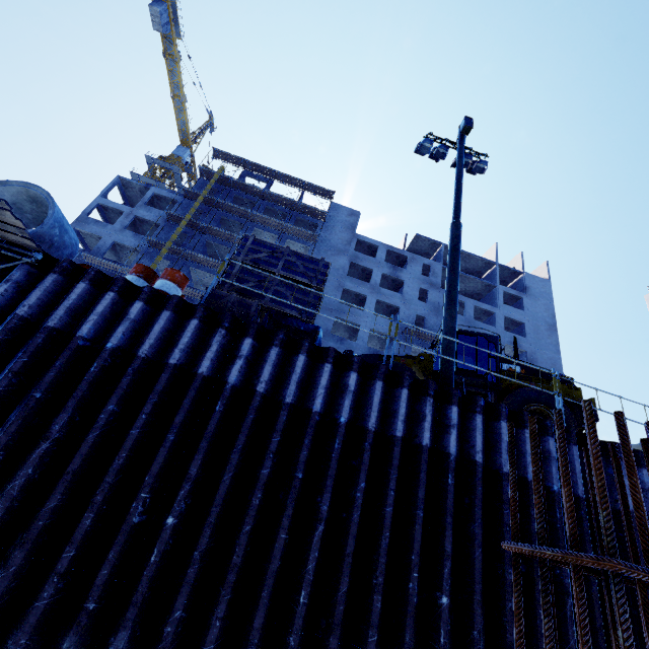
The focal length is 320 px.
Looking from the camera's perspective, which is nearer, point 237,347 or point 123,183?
point 237,347

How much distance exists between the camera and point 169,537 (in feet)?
14.1

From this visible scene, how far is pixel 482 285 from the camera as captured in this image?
4284 cm

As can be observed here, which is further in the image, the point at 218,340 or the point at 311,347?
the point at 311,347

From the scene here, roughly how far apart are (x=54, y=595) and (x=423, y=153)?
16.0 meters

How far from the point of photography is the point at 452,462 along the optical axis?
5555 millimetres

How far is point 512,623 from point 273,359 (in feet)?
17.2

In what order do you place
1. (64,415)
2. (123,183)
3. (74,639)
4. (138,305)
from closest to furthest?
1. (74,639)
2. (64,415)
3. (138,305)
4. (123,183)

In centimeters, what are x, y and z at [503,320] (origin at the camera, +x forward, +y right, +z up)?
(3953, 2180, 43)

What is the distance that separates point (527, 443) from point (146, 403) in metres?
6.66

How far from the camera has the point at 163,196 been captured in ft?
123

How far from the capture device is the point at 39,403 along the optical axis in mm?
4695

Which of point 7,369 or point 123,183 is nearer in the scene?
point 7,369

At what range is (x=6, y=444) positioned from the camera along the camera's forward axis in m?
4.38

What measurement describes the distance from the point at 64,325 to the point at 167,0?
56486 millimetres

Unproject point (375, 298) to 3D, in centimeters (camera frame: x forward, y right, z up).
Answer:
(3694, 583, 294)

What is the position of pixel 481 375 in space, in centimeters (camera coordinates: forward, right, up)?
(1066, 514, -168)

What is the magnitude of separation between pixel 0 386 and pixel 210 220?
118ft

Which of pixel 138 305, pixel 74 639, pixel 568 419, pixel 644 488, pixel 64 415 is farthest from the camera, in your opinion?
pixel 568 419

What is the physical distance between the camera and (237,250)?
7.79m

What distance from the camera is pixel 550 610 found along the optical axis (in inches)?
47.0

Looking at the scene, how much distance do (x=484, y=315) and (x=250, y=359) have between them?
42085mm

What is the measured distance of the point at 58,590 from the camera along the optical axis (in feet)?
12.7
